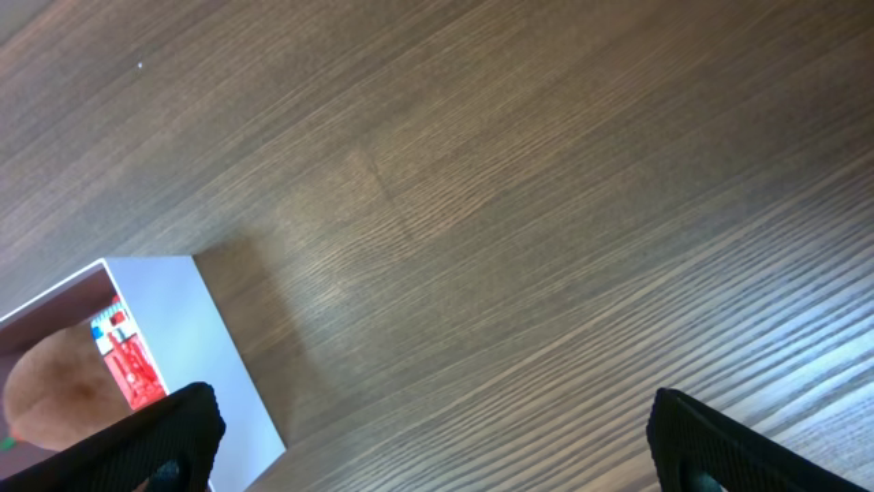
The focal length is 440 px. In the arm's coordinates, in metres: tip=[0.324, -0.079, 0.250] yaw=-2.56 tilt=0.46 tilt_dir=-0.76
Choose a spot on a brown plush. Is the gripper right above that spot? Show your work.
Brown plush: at (64, 402)
Where the gripper would land: (471, 294)
Gap right in the image ≈ -0.294 m
Gap up in the image ≈ -0.077 m
Image right, in the arm's axes = (cos(yaw), sin(yaw)) = (cos(-2.56), sin(-2.56)) = (-0.836, -0.549)
Image up, in the arm's axes = (-sin(yaw), cos(yaw)) = (0.549, -0.836)
Move = gap right · image right + gap up · image up = -0.294 · (-0.836, -0.549) + (-0.077) · (0.549, -0.836) = (0.204, 0.226) m
New position = tip + move = (0.324, -0.079) + (0.204, 0.226) = (0.528, 0.147) m
Distance to move = √(0.204² + 0.226²) = 0.304 m
Lined up (within 0.02 m)? 0.304 ≥ 0.02, so no
